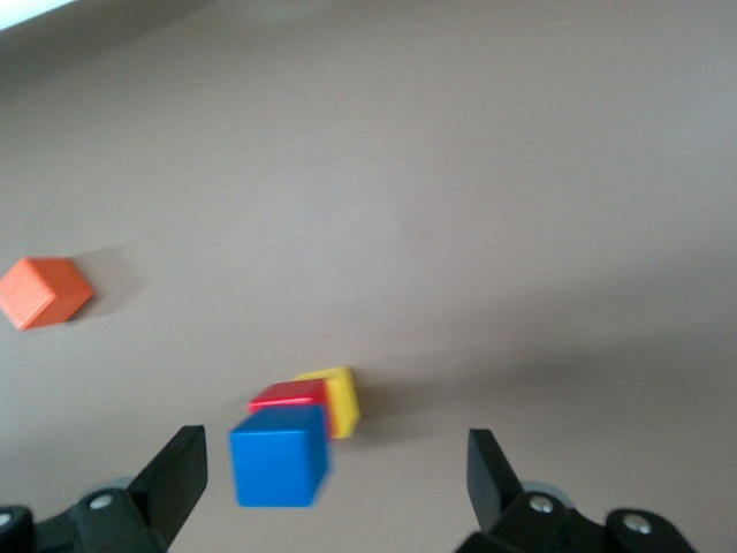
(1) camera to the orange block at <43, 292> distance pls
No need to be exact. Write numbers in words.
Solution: four hundred millimetres
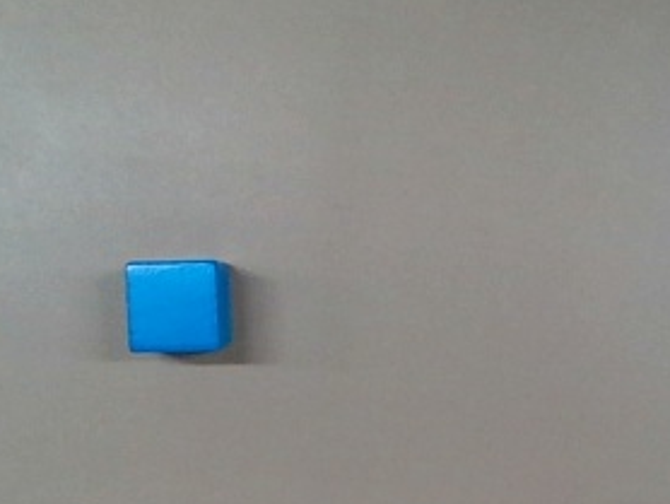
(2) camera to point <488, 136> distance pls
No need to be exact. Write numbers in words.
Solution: five hundred sixty millimetres
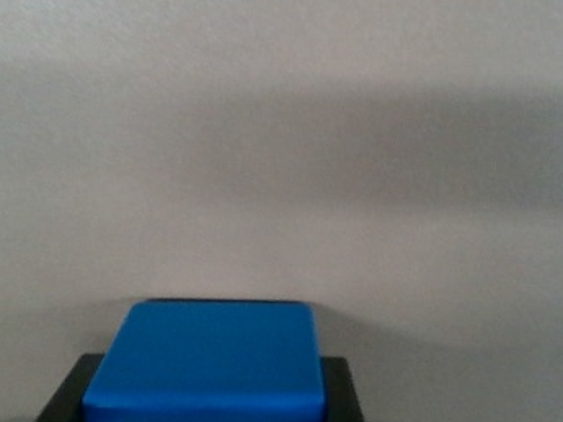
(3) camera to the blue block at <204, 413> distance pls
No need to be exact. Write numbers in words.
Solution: one hundred thirty-five millimetres
